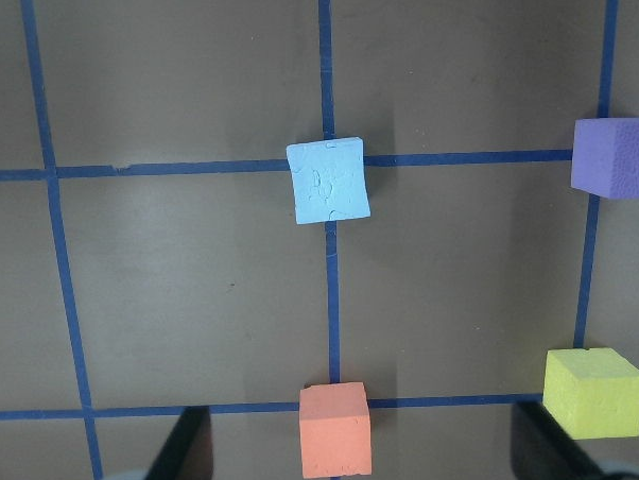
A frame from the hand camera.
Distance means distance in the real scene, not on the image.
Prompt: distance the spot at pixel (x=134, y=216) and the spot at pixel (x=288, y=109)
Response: 0.168 meters

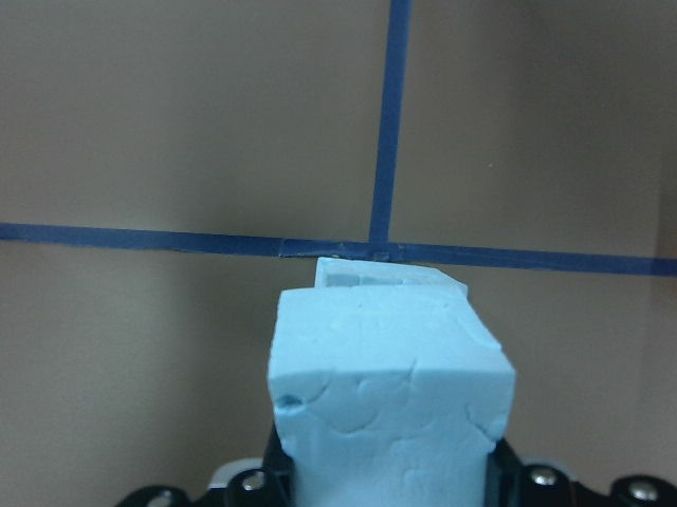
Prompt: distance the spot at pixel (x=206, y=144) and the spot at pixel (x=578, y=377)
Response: 0.234 meters

